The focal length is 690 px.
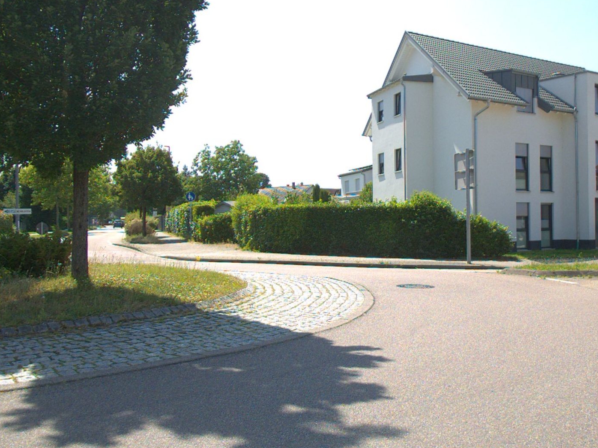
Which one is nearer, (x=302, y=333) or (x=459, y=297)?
(x=302, y=333)

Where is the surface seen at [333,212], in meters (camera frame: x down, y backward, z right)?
(-0.44, -28.30, 1.44)

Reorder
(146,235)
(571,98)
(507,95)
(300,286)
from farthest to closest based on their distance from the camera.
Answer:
(146,235)
(571,98)
(507,95)
(300,286)

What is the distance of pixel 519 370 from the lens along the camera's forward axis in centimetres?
655

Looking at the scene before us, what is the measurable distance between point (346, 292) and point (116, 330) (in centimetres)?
520

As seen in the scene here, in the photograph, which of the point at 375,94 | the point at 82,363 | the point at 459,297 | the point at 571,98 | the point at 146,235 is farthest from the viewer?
the point at 146,235

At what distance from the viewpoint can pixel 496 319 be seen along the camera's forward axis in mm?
9807

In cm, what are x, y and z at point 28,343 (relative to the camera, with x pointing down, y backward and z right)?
(122, -756, -287)

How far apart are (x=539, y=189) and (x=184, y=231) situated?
2527 cm

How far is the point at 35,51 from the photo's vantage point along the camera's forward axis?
32.3ft

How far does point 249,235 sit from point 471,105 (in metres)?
12.1

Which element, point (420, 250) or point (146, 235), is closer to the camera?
point (420, 250)

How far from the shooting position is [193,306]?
1016 cm

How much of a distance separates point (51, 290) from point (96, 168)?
184cm

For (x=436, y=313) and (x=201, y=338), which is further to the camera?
(x=436, y=313)

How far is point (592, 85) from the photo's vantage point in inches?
1344

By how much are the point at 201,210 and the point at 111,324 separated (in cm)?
3513

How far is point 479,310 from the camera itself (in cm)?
1073

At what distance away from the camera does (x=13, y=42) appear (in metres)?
9.82

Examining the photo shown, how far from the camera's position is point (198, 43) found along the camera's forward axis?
11089mm

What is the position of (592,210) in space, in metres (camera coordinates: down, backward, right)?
(-0.62, -34.05, 14.75)

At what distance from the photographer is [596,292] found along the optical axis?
45.8ft

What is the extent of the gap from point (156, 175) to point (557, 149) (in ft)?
79.2
